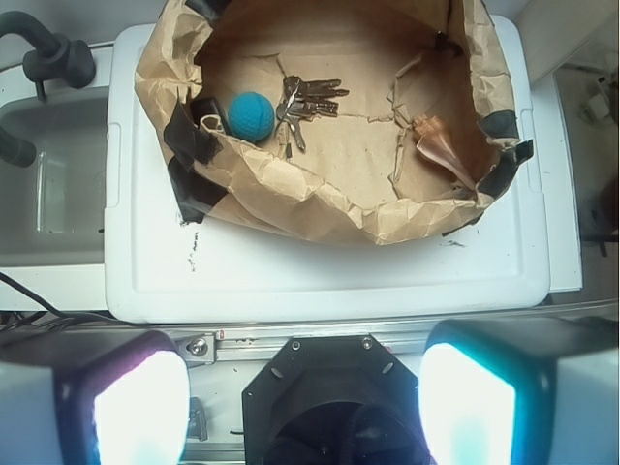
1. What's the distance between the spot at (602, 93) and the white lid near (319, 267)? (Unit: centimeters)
Approx. 35.1 cm
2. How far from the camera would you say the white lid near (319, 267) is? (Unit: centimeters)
Approx. 29.5 cm
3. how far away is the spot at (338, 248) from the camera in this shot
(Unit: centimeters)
Approx. 29.5 cm
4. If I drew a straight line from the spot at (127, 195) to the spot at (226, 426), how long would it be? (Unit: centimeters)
Approx. 23.9 cm
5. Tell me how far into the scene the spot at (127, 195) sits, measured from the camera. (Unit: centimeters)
Approx. 30.6 cm
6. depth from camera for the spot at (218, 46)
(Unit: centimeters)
Approx. 30.3 cm
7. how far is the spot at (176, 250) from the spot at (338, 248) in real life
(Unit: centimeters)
Approx. 15.2 cm
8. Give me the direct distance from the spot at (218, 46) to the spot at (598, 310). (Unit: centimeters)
Approx. 44.9 cm
